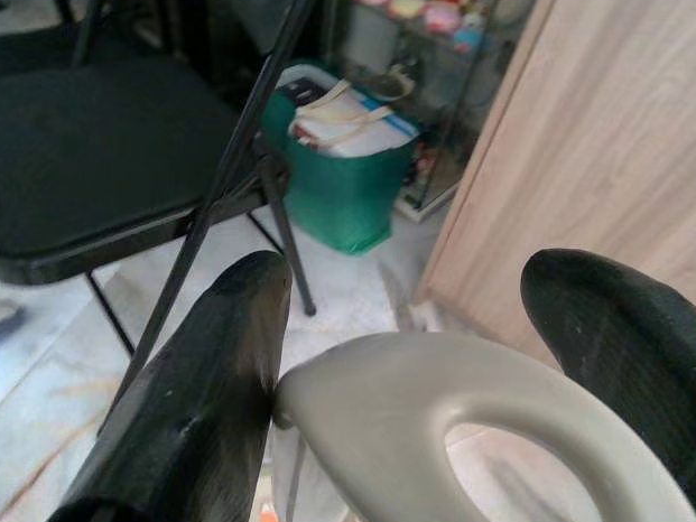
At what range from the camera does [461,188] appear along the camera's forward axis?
2.401 feet

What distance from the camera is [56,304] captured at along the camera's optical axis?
2.854 ft

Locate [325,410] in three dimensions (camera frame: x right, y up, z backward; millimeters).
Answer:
(-3, -21, -64)

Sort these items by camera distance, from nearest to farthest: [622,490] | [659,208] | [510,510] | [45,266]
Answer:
[622,490] → [45,266] → [659,208] → [510,510]

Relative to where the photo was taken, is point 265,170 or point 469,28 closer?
point 265,170

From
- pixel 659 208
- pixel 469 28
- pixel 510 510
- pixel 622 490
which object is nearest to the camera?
pixel 622 490

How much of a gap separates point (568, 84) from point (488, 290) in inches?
14.97

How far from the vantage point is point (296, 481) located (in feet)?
0.23

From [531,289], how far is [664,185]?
0.55 meters

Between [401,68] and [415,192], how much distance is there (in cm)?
27.9

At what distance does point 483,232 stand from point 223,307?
721mm

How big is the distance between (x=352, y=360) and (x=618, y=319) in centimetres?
4.3

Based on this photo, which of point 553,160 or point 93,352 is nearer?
point 553,160

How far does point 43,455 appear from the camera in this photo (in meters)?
0.70

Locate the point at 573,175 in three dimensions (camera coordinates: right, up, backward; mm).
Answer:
(297, 113, -594)

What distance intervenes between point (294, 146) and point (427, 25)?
347 mm

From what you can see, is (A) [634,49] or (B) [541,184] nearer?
(A) [634,49]

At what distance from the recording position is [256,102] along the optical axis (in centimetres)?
47.5

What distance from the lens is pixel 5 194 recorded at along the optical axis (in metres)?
0.50

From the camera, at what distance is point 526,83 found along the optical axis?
22.46 inches

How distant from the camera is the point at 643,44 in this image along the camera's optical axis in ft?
1.54

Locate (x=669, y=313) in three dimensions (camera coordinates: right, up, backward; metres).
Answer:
(0.048, -0.008, -0.067)

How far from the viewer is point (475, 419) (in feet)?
0.20
